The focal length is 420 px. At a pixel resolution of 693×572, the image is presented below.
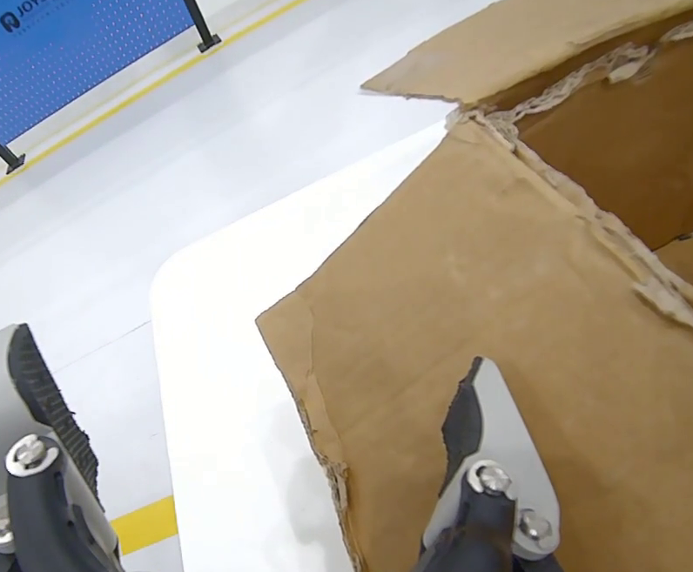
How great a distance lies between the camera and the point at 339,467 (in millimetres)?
143

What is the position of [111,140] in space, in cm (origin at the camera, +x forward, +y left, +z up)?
(213.5, 125.1, 80.2)

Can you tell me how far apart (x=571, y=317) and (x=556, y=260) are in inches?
0.71

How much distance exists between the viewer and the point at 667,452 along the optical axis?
0.10 m

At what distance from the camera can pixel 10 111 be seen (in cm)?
222.4

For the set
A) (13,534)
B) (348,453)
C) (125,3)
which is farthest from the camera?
(125,3)

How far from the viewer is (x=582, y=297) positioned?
0.409ft

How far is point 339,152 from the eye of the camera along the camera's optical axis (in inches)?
62.43

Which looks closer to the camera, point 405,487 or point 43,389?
point 43,389

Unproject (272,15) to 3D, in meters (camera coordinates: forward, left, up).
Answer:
(2.481, 0.417, 1.535)

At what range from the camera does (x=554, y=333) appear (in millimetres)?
125

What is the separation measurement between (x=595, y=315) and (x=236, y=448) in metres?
0.23

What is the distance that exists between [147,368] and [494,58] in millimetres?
1236

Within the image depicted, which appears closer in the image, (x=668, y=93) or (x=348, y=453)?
(x=348, y=453)

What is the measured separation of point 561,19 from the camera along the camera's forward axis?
8.21 inches

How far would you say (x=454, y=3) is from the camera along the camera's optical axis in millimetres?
2033

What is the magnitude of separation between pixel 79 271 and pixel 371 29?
5.553 feet

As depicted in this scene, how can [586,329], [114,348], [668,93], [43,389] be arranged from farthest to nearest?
1. [114,348]
2. [668,93]
3. [586,329]
4. [43,389]

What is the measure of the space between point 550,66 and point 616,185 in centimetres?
8.8

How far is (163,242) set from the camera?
1518mm

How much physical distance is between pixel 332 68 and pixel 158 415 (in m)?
1.64

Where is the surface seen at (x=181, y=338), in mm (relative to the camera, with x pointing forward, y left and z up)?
(340, 140, -44)
